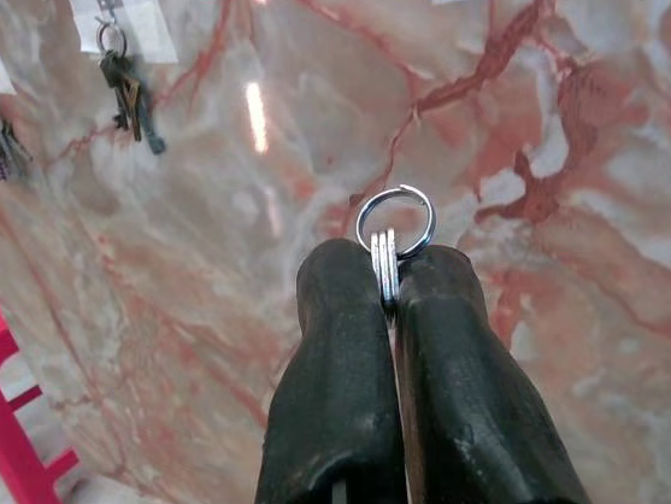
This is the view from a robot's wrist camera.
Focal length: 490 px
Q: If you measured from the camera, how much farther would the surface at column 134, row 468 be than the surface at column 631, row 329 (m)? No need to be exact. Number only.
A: 0.46
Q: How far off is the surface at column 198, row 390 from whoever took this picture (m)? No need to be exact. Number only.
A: 0.59
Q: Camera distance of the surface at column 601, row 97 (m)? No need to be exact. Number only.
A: 0.27
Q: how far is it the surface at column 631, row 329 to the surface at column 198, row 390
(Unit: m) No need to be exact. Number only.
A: 0.47
